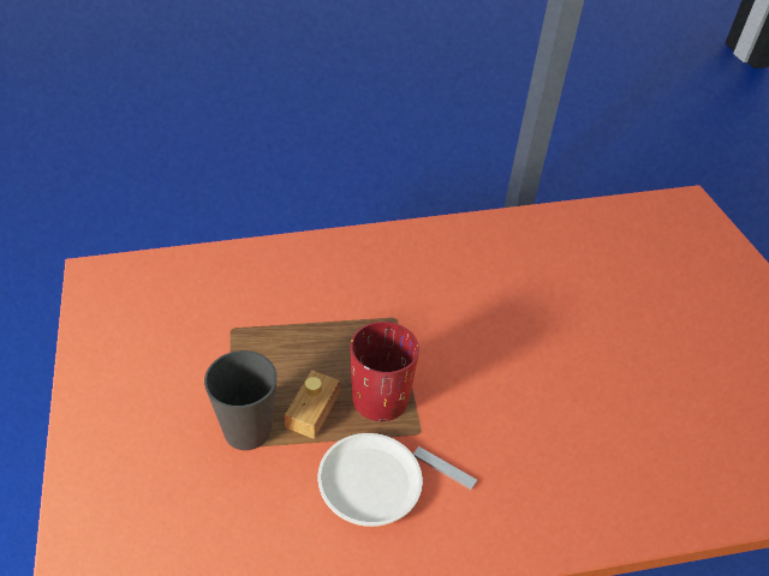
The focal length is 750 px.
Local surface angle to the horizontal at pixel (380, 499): 0 degrees
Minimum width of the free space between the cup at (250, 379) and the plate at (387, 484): 8 centimeters
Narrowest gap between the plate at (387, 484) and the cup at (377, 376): 3 centimeters
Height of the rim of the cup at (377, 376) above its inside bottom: 11 centimeters
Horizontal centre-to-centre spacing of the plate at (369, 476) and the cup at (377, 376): 14 centimeters
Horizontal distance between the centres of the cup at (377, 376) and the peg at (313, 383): 9 centimeters
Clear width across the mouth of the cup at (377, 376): 8 centimeters
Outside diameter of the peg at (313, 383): 2 centimeters
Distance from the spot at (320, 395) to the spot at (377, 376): 11 centimeters
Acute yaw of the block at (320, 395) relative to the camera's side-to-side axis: 68 degrees
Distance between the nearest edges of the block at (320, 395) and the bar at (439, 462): 13 centimeters
